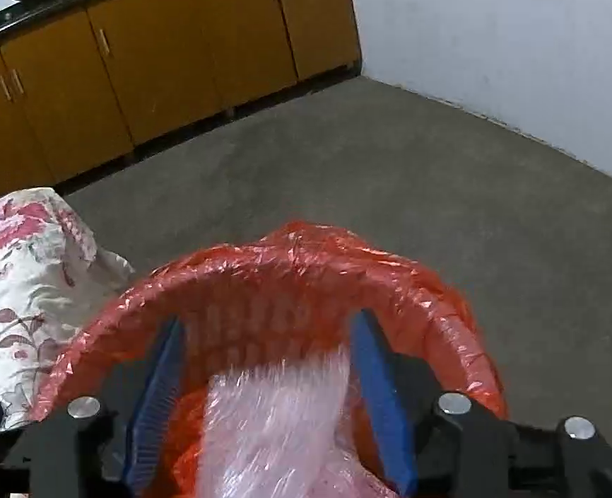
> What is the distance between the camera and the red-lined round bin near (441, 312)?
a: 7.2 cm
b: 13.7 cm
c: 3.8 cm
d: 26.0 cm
d
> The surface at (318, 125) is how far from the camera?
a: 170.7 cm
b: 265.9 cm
a
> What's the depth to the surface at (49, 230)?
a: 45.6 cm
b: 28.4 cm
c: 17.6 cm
a
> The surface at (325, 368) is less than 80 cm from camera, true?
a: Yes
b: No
a
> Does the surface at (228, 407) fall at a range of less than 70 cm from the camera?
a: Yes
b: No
a
